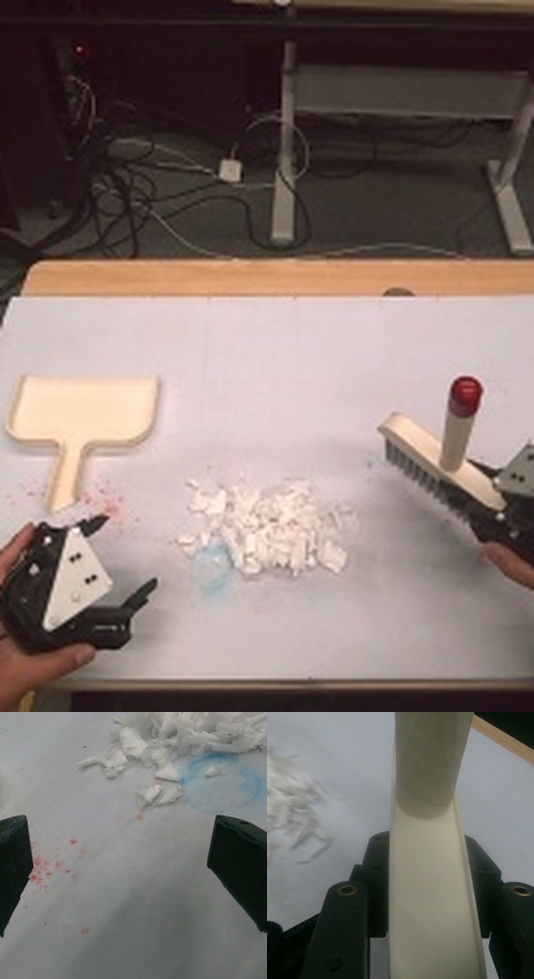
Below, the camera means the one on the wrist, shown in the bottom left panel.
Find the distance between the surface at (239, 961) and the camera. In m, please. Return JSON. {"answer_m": 0.106}
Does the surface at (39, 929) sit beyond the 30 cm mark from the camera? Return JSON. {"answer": false}
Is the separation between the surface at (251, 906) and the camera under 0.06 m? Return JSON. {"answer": false}
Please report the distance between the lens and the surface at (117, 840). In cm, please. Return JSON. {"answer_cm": 15.0}
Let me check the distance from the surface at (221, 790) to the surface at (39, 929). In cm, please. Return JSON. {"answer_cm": 13.4}
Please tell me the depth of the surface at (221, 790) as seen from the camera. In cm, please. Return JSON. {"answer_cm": 15.2}
